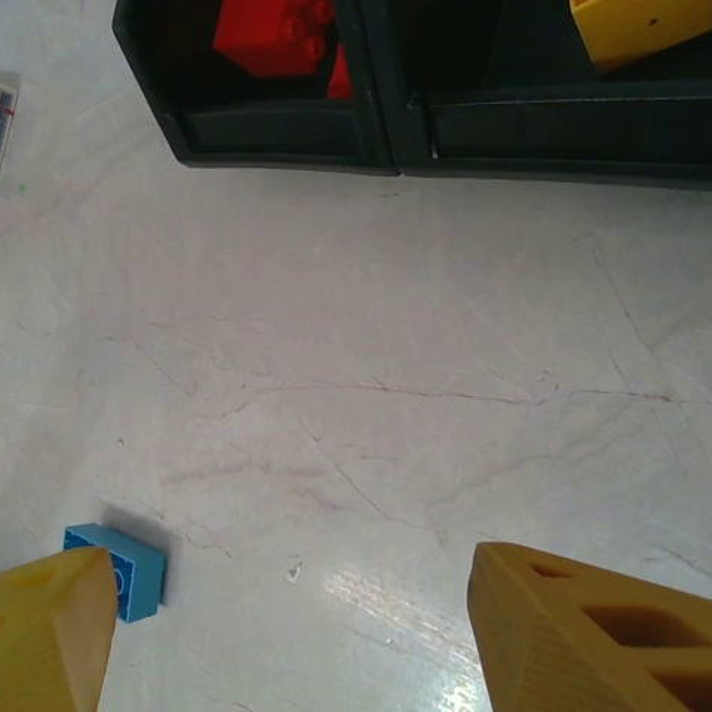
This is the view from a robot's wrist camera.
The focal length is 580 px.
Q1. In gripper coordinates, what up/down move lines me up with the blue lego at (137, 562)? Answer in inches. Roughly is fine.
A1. Move the gripper 6in down.

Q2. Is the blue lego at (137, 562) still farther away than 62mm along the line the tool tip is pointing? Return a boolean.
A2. true

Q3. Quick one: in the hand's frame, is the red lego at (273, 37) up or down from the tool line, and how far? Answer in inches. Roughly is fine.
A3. Shift 3in up.

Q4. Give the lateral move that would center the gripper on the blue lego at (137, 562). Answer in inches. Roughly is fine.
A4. Something like 3in to the left.

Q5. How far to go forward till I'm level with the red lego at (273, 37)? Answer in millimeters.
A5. Something like 215mm.

